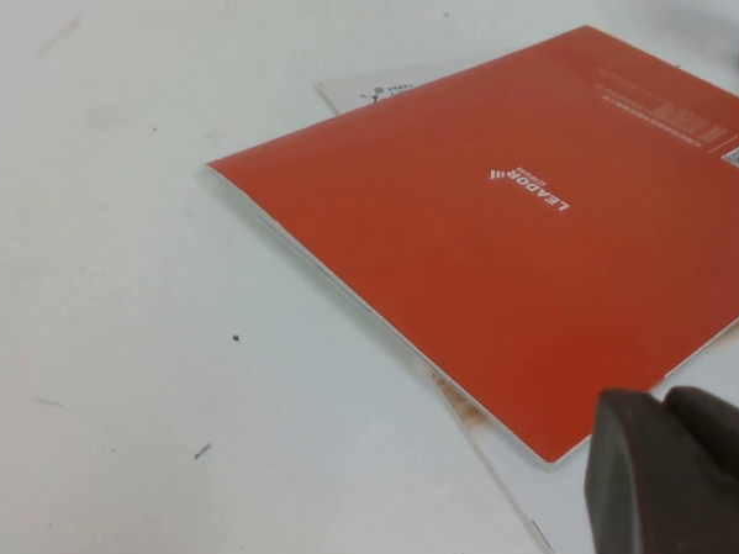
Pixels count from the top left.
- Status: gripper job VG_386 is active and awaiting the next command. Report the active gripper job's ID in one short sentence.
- The active gripper job is VG_386.
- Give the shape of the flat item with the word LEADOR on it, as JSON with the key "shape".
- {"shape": "rectangle"}
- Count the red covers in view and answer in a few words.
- One red cover.
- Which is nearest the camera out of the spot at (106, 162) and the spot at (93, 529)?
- The spot at (93, 529).
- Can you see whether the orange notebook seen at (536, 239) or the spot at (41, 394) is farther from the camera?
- The orange notebook seen at (536, 239).
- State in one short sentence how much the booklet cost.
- I can't tell the booklet's price from the photo.
